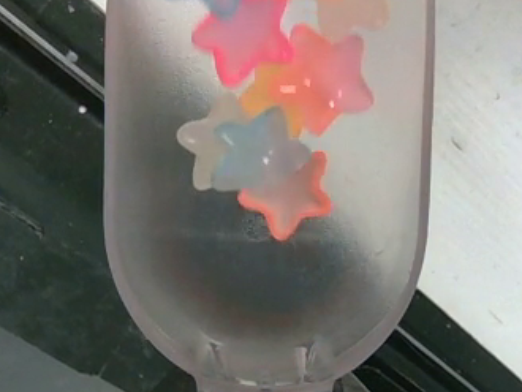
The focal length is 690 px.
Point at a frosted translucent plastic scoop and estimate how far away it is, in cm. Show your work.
Position in the image: (272, 0)
Edges: (120, 287), (412, 289)
Span in pixels = sqrt((412 - 120)^2 + (289 - 287)^2) = 292 px
Actual span: about 5.3 cm
Distance = focal length * actual span / span in pixels = 690 * 5.3 / 292 = 12.5 cm
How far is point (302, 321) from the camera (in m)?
0.121
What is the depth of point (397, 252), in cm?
12.3
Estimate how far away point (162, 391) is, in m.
0.122
